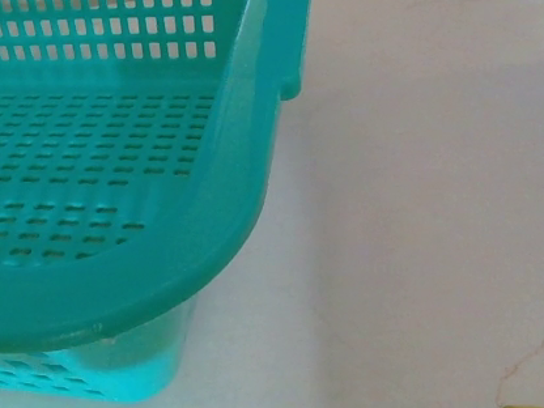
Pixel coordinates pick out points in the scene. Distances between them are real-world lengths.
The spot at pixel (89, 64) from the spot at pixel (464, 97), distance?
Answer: 204mm
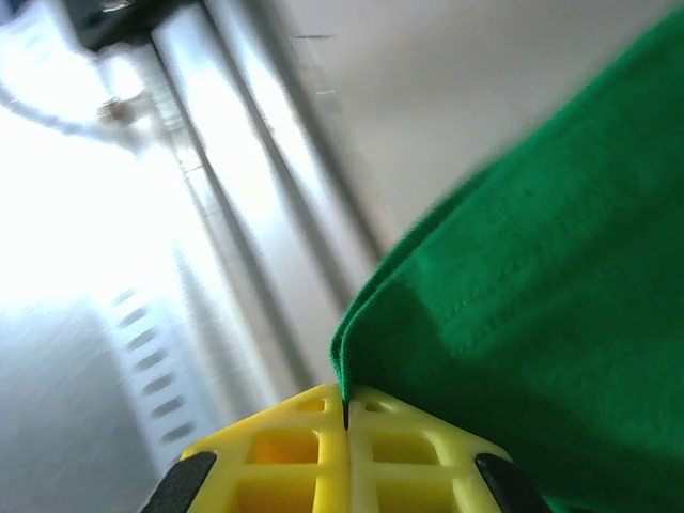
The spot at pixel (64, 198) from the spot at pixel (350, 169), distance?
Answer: 151mm
